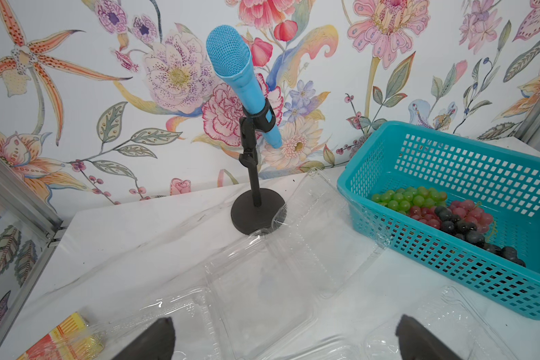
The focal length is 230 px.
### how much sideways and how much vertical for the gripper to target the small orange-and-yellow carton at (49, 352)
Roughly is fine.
Left: 12 inches and down: 8 inches

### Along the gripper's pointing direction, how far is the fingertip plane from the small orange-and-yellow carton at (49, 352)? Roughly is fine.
5 inches

